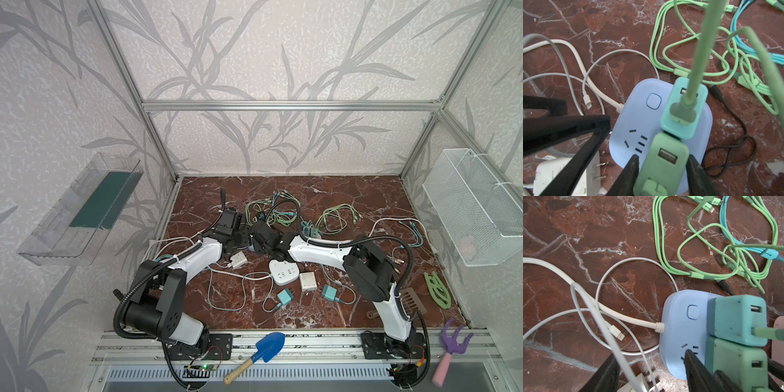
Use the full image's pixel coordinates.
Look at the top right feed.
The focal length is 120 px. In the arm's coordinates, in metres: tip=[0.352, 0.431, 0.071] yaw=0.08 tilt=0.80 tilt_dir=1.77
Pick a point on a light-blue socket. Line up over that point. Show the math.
Light-blue socket: at (636, 125)
Where the gripper would land: (659, 160)
Gap right in the picture ≈ -0.029 m
Gap up in the picture ≈ 0.027 m
Picture right, in the arm's axes = (cos(yaw), sin(yaw)) = (cos(0.08), sin(0.08)) = (0.997, 0.080)
Picture up, in the arm's axes = (-sin(yaw), cos(yaw)) = (-0.080, 0.997)
Move = gap right × picture right + gap up × picture up = -0.029 × (0.997, 0.080) + 0.027 × (-0.080, 0.997) = (-0.031, 0.025) m
Goal = tip + move = (0.352, 0.431) + (-0.031, 0.025) = (0.321, 0.456) m
Distance to move = √((-0.031)² + 0.025²) = 0.040 m
Lined up already (within 0.02 m)? 0.040 ≥ 0.02, so no
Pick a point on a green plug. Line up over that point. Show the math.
Green plug: at (664, 161)
Where the gripper would land: (659, 160)
Gap right in the picture ≈ 0.006 m
Gap up in the picture ≈ 0.003 m
Picture right, in the arm's axes = (cos(yaw), sin(yaw)) = (cos(0.08), sin(0.08)) = (0.997, 0.080)
Picture up, in the arm's axes = (-sin(yaw), cos(yaw)) = (-0.080, 0.997)
Move = gap right × picture right + gap up × picture up = 0.006 × (0.997, 0.080) + 0.003 × (-0.080, 0.997) = (0.006, 0.003) m
Goal = tip + move = (0.352, 0.431) + (0.006, 0.003) = (0.358, 0.434) m
Distance to move = √(0.006² + 0.003²) = 0.007 m
Lined up already (within 0.02 m)? 0.007 < 0.02, so yes
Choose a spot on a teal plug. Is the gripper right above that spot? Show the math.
Teal plug: at (684, 114)
Where the gripper would land: (659, 160)
Gap right in the picture ≈ 0.019 m
Gap up in the picture ≈ 0.029 m
Picture right, in the arm's axes = (cos(yaw), sin(yaw)) = (cos(0.08), sin(0.08)) = (0.997, 0.080)
Picture up, in the arm's axes = (-sin(yaw), cos(yaw)) = (-0.080, 0.997)
Move = gap right × picture right + gap up × picture up = 0.019 × (0.997, 0.080) + 0.029 × (-0.080, 0.997) = (0.017, 0.030) m
Goal = tip + move = (0.352, 0.431) + (0.017, 0.030) = (0.369, 0.461) m
Distance to move = √(0.017² + 0.030²) = 0.034 m
Lined up (within 0.02 m)? 0.034 ≥ 0.02, so no
